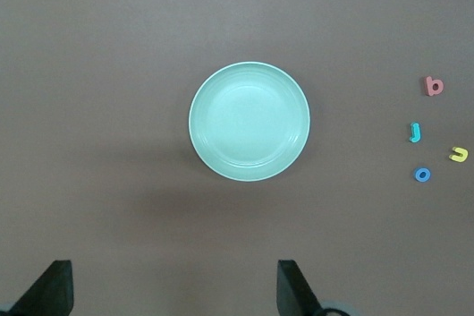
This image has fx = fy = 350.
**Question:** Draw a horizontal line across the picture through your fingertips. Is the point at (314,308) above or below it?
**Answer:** Below

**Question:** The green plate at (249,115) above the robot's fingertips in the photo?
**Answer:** Yes

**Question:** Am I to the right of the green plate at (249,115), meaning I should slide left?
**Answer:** No

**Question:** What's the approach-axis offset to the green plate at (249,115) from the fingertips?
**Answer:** 42.7 centimeters

